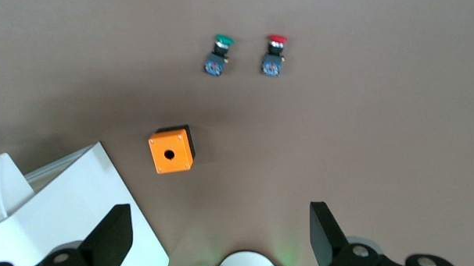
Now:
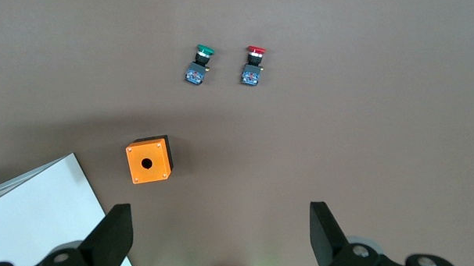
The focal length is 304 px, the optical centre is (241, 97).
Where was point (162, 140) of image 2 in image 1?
[183, 132]
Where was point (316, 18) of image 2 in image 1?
[342, 2]
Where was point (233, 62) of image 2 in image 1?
[253, 52]
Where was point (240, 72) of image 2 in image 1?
[260, 62]
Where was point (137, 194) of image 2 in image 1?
[162, 181]
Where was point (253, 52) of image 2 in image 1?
[273, 42]
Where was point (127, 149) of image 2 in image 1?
[150, 141]
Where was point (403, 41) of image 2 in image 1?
[438, 25]
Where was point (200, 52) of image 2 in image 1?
[219, 43]
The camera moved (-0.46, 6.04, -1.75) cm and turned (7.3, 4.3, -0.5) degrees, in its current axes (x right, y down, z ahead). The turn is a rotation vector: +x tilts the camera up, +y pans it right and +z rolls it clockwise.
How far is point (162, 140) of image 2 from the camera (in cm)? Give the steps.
Match in image 1: (183, 132)
Lens distortion: small
Corrected for the turn = (183, 132) rotated by (-7.3, -4.3, 0.5) degrees = (157, 172)
Disparity in y = 172 - 140 = 32 px
Pixels from centre = 172 - 97 = 75 px
Depth = (focal length · move down - pixels from centre · move ahead) / disparity = (304 · 6.04 - 75 · (-1.75)) / 32 = (1836.16 - (-131.25)) / 32 = 1967.41 / 32 = 61.5 cm
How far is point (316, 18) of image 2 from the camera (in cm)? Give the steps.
Match in image 1: (342, 2)
Lens distortion: small
Corrected for the turn = (342, 2) rotated by (-7.3, -4.3, 0.5) degrees = (315, 45)
Disparity in y = 45 - 18 = 27 px
Pixels from centre = 45 - 97 = -52 px
Depth = (focal length · move down - pixels from centre · move ahead) / disparity = (304 · 6.04 - (-52) · (-1.75)) / 27 = (1836.16 - 91) / 27 = 1745.16 / 27 = 64.6 cm
